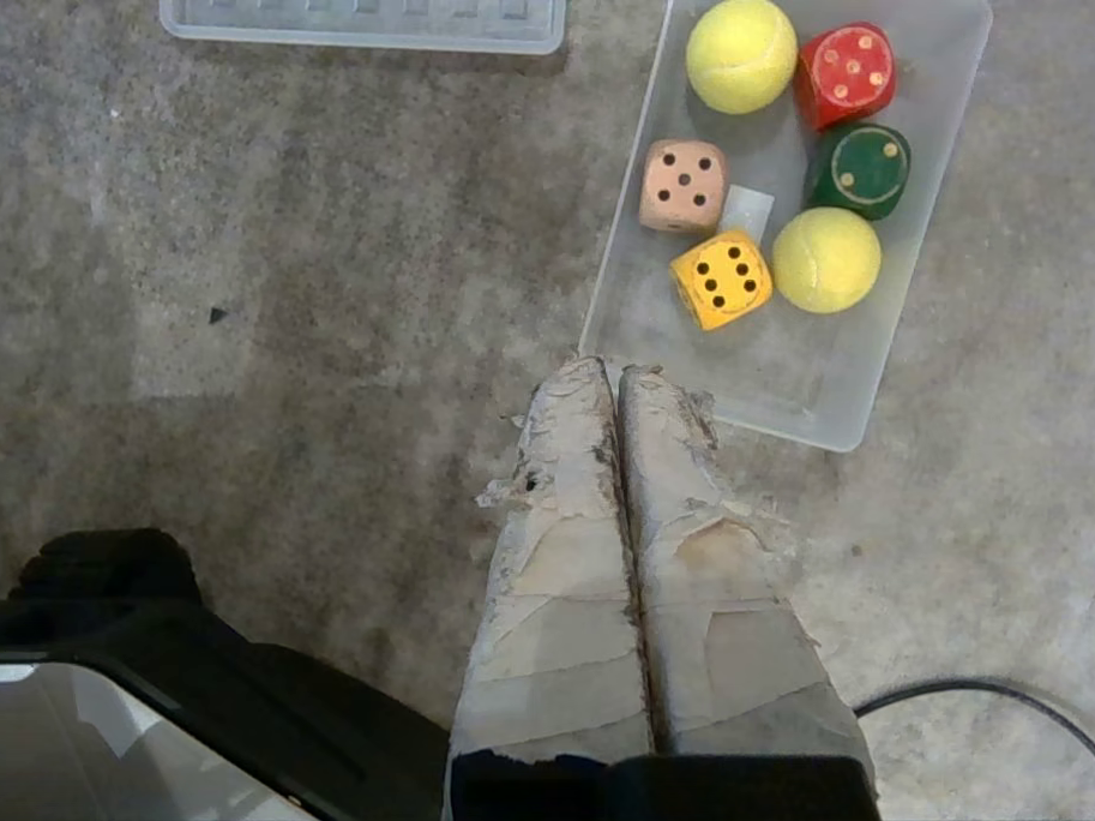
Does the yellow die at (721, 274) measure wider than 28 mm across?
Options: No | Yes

Yes

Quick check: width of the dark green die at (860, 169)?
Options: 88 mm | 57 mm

57 mm

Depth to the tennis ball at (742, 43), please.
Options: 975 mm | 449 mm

449 mm

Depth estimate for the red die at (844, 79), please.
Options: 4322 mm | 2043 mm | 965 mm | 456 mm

456 mm

